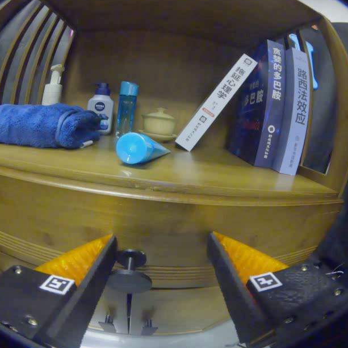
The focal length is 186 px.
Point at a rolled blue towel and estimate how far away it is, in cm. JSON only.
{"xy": [40, 124], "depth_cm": 18.2}
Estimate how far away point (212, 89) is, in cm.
45.8
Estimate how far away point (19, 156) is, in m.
0.14
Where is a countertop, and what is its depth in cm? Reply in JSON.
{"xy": [205, 174], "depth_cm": 18.3}
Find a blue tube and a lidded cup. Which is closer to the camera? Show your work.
Blue tube: at (139, 148), depth ≈ 17.1 cm
Lidded cup: at (159, 122), depth ≈ 37.2 cm
Depths: 17.1 < 37.2
Closer: blue tube
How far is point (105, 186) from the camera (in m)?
0.14
